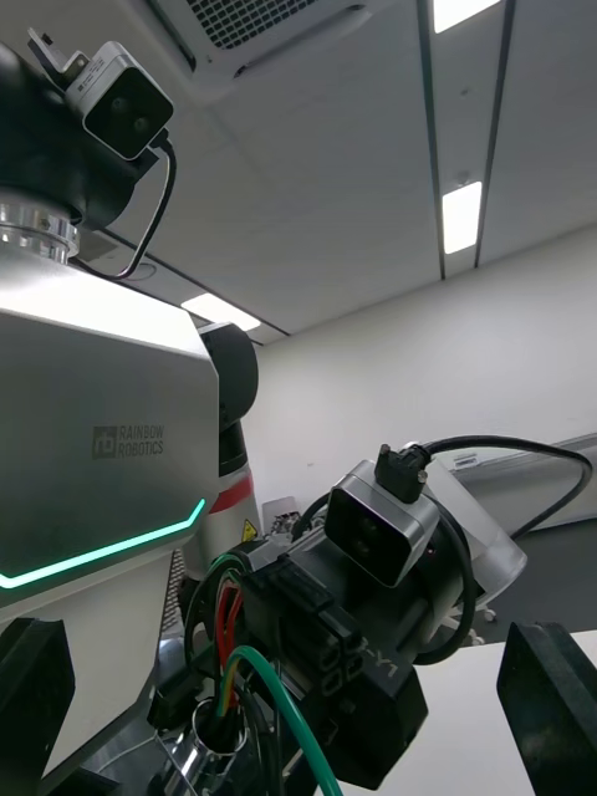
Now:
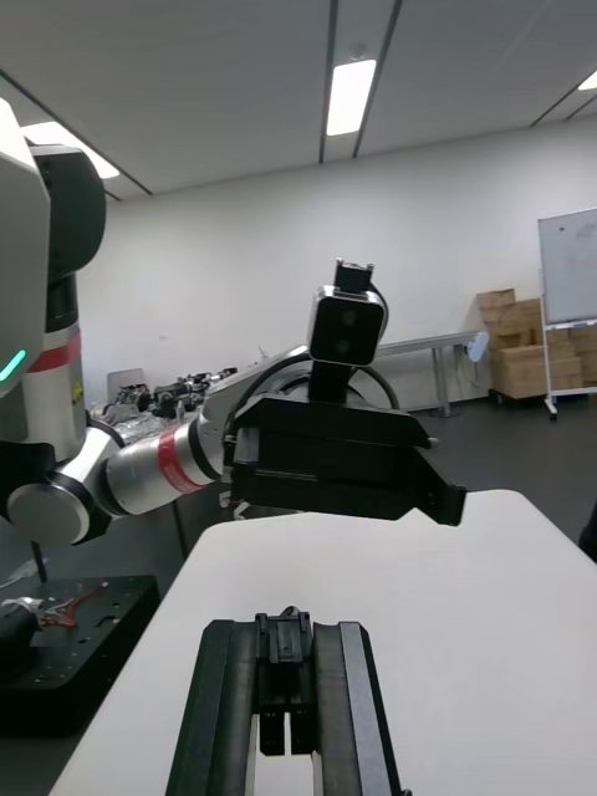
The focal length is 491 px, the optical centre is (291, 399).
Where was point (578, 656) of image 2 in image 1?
out of view
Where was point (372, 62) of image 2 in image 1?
[478, 184]
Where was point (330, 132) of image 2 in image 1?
[448, 251]
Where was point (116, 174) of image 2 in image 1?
[258, 324]
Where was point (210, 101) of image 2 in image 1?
[333, 249]
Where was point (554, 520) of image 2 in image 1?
out of view
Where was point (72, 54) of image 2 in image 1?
[220, 240]
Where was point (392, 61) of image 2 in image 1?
[498, 176]
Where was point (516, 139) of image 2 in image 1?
out of view
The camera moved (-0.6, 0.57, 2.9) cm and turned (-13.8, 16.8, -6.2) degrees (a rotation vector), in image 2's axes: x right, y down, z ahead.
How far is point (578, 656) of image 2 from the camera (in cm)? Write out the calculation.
Same point in image 1: out of view, so can't triangulate
Estimated depth ≈ 58.5 cm
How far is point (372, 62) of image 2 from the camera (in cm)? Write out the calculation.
Same point in image 1: (478, 184)
Lens distortion: small
With the camera's turn undone = (478, 184) rotated by (13.8, -16.8, 6.2) degrees = (369, 64)
Shift in x = 369 − 372 = -3 px, too small to triangulate
Estimated depth ≈ 366.0 cm
